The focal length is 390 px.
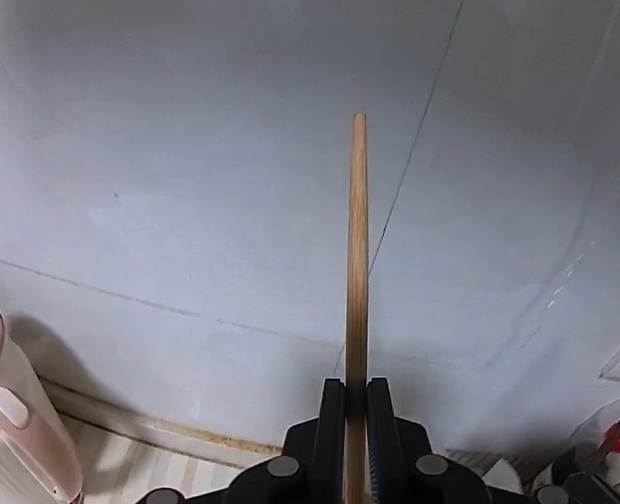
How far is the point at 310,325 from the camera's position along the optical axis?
30.2 cm

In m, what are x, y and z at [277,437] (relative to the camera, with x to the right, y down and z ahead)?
(-0.041, 0.206, 0.402)

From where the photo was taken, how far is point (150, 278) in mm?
294

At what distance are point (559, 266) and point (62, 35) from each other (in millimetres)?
387

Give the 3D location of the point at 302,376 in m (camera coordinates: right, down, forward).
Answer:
(-0.008, 0.110, 0.336)

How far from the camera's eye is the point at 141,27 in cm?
19.2

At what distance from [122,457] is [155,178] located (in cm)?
35.7

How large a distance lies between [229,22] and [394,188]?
0.461ft

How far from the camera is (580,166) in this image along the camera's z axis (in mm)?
204

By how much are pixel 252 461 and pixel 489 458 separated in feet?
0.947

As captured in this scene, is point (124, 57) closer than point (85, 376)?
Yes

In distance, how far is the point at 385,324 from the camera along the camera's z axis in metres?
0.292

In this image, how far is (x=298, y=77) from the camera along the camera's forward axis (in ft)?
0.669

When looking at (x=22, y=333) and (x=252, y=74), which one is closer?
(x=252, y=74)

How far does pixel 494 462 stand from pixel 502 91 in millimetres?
420

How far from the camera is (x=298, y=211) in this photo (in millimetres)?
249

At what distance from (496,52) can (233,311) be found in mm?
258

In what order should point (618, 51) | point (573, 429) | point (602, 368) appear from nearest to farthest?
point (618, 51) → point (602, 368) → point (573, 429)

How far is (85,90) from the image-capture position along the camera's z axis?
215mm

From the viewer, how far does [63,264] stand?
0.298 meters

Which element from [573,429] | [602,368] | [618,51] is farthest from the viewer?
[573,429]

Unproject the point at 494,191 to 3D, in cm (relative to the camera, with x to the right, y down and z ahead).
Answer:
(11.4, -4.0, 22.4)

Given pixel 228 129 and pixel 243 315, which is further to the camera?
pixel 243 315
